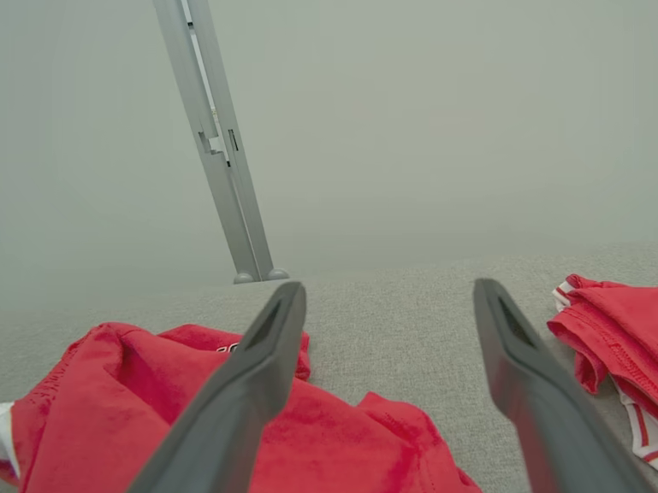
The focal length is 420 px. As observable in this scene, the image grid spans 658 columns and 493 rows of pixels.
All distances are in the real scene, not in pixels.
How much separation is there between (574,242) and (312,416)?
67.8 cm

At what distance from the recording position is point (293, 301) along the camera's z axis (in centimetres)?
10.3

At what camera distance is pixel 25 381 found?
0.380 meters

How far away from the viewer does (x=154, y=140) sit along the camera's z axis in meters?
0.752

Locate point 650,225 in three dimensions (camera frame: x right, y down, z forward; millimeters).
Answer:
(575, -39, 695)

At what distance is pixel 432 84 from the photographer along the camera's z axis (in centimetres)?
65.7

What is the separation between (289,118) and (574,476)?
70.2cm

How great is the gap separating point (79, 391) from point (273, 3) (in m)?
0.599

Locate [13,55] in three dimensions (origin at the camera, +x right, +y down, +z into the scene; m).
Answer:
(-0.507, -0.308, 0.723)

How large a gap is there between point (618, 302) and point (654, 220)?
0.568 m

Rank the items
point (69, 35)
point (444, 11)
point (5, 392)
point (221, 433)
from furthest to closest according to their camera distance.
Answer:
point (69, 35), point (444, 11), point (5, 392), point (221, 433)

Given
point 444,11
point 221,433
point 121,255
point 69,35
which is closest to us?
point 221,433

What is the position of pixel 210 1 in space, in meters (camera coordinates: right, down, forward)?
(-0.175, -0.367, 0.656)

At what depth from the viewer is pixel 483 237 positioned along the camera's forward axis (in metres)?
0.744

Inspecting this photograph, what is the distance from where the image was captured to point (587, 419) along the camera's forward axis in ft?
0.208

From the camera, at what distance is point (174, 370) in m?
0.259

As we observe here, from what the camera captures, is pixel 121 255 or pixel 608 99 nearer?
pixel 608 99

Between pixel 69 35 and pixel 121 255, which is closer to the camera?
pixel 69 35

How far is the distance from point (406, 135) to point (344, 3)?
0.703 ft

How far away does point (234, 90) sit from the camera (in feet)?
2.304

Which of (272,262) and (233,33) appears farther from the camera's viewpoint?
(272,262)

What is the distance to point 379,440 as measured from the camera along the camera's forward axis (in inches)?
8.64

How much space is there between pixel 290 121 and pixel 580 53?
0.465 metres
